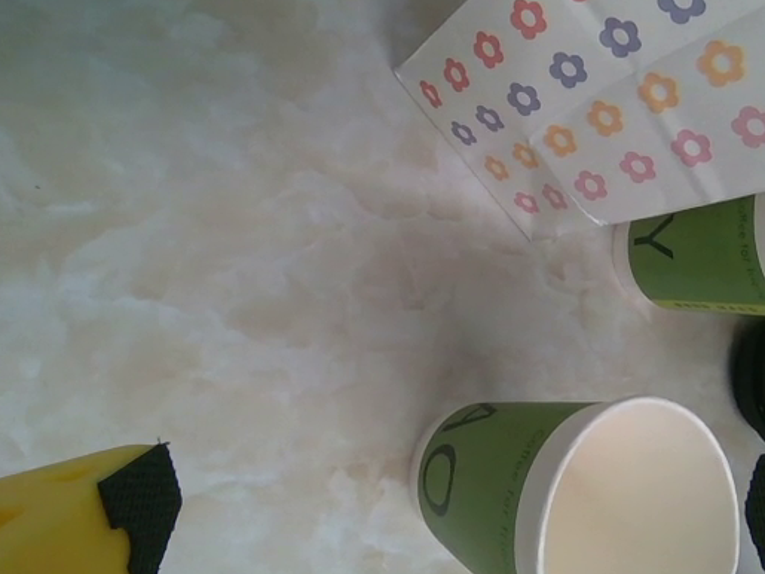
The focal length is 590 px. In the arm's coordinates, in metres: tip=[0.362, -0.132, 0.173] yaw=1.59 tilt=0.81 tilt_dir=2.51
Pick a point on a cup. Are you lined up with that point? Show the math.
Cup: pixel (710, 256)
Where the gripper would land if lowered vertically: (241, 407)
Gap right in the picture: about 0.190 m
Gap up in the picture: about 0.067 m
Picture right, in the arm's axes = (cos(yaw), sin(yaw)) = (cos(1.59), sin(1.59)) = (-0.019, 1.000)
Picture up, in the arm's axes = (-sin(yaw), cos(yaw)) = (-1.000, -0.019)
Move = gap right * picture right + gap up * picture up = 0.190 * (-0.019, 1.000) + 0.067 * (-1.000, -0.019) = (-0.071, 0.189) m
New position = tip + move = (0.362, -0.132) + (-0.071, 0.189) = (0.291, 0.057) m
Distance to move = sqrt((-0.071)^2 + 0.189^2) = 0.202 m
Lined up (within 0.02 m)? 0.202 >= 0.02, so no
